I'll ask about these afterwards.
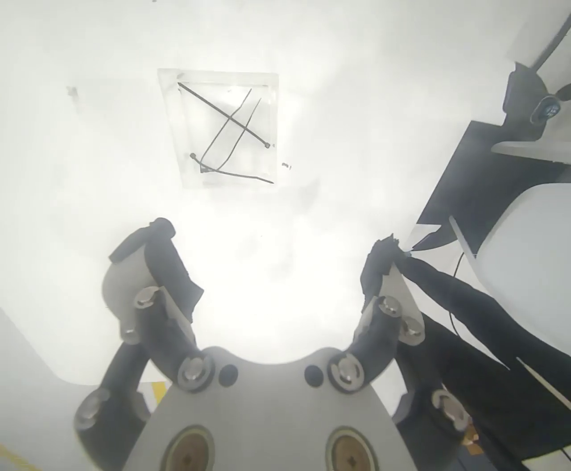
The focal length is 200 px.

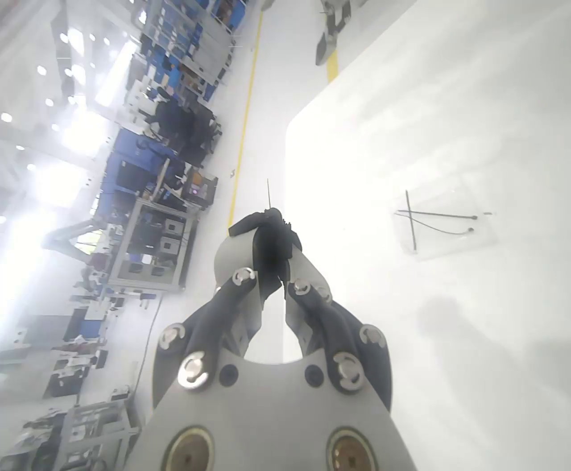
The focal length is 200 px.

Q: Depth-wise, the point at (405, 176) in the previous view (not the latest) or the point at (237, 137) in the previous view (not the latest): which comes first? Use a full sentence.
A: Of the point at (405, 176) in the previous view (not the latest) and the point at (237, 137) in the previous view (not the latest), the one in front from the camera's view is the point at (237, 137) in the previous view (not the latest).
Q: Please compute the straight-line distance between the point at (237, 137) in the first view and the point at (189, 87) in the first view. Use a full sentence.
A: The distance separating the point at (237, 137) in the first view and the point at (189, 87) in the first view is roughly 61 millimetres.
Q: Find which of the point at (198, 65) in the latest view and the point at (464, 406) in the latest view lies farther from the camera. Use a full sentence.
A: Of the point at (198, 65) in the latest view and the point at (464, 406) in the latest view, the more distant from the viewpoint is the point at (198, 65) in the latest view.
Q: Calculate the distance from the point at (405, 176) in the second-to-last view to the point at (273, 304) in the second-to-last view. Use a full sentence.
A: Between the point at (405, 176) in the second-to-last view and the point at (273, 304) in the second-to-last view, the distance is 282 millimetres.
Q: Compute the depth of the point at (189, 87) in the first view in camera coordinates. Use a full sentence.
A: The point at (189, 87) in the first view lies at roughly 192 millimetres from the camera.
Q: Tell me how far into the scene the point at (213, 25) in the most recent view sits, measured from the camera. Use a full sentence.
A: Looking through the camera, the point at (213, 25) in the most recent view is about 4654 millimetres away.
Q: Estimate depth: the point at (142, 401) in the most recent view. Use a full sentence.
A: The distance between the lens and the point at (142, 401) in the most recent view is 2989 millimetres.
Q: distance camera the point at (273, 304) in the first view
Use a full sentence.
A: Along the camera's viewing axis, the point at (273, 304) in the first view is 354 millimetres out.
